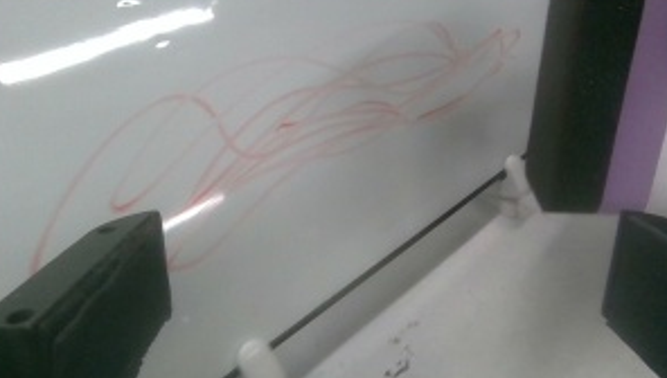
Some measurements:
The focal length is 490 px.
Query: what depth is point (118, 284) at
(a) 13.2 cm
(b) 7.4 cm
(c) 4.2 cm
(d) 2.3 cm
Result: (b) 7.4 cm
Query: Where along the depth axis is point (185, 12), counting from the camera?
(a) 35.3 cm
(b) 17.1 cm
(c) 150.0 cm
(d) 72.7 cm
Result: (b) 17.1 cm
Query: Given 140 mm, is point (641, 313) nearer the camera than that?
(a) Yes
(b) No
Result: (a) Yes
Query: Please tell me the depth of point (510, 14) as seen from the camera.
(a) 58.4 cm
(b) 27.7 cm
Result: (b) 27.7 cm
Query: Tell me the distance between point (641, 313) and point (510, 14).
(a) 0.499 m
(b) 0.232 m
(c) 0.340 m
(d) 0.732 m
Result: (b) 0.232 m
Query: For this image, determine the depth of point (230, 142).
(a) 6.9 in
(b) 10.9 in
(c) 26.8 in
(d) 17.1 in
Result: (a) 6.9 in
